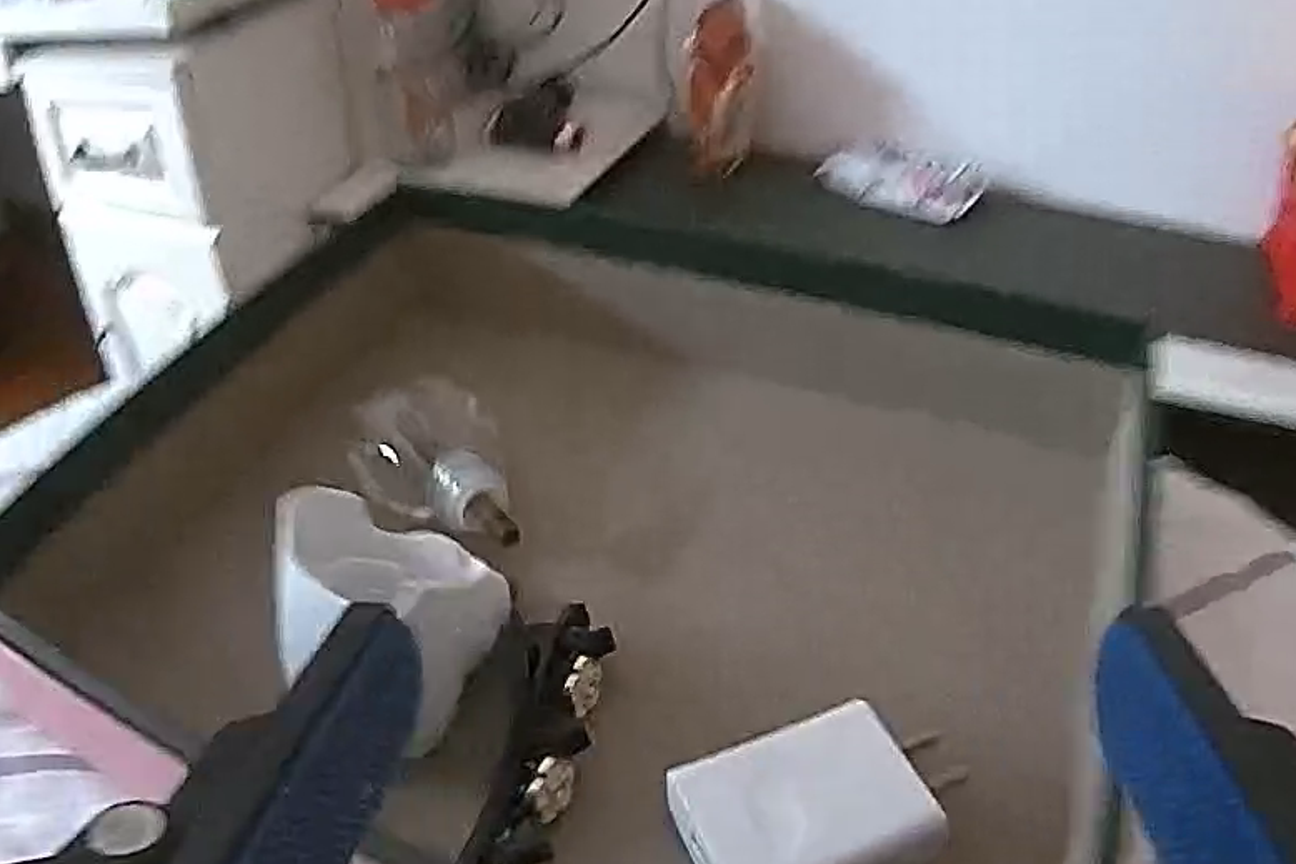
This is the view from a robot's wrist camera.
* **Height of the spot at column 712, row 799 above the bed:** 23 mm
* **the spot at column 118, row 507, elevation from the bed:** 30 mm
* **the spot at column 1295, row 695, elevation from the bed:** 0 mm
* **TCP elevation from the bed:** 114 mm
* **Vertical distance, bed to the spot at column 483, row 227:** 41 mm
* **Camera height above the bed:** 218 mm
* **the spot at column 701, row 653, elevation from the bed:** 0 mm
